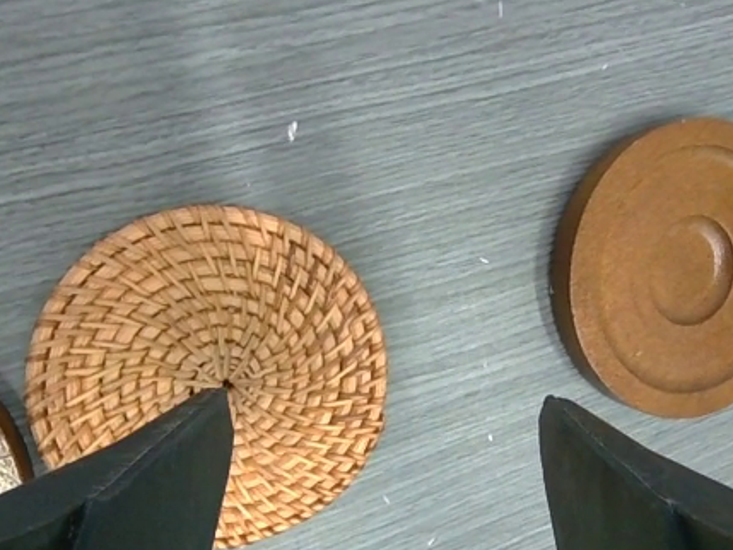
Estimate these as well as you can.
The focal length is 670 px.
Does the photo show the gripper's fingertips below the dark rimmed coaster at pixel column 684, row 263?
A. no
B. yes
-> B.
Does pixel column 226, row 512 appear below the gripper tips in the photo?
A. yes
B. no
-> A.
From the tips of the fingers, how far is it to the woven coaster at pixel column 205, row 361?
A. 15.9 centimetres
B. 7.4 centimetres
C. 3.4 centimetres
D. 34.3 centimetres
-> B.
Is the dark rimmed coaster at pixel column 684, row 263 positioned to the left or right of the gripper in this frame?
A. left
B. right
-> B.
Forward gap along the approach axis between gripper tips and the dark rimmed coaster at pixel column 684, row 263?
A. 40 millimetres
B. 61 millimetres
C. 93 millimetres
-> C.
